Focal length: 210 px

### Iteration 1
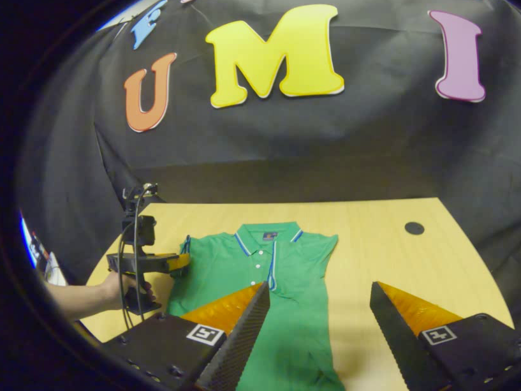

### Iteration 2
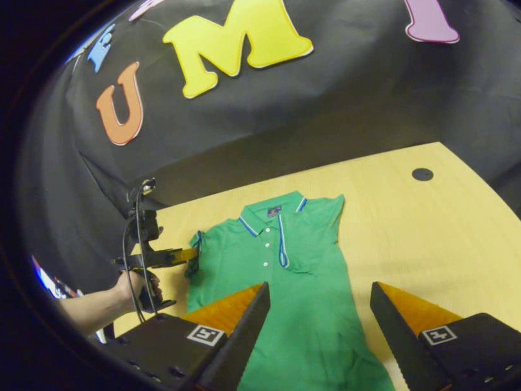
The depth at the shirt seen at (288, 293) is 0.309 m.
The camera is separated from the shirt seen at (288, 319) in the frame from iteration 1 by 0.300 m.
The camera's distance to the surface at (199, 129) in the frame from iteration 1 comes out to 0.560 m.
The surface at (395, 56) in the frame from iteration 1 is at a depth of 0.273 m.
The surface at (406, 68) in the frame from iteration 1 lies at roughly 0.276 m from the camera.
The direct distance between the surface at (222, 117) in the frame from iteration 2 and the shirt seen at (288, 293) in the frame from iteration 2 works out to 0.477 m.
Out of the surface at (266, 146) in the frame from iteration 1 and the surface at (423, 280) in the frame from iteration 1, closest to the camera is the surface at (423, 280) in the frame from iteration 1.
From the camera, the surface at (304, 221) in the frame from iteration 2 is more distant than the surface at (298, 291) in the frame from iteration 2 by 0.121 m.
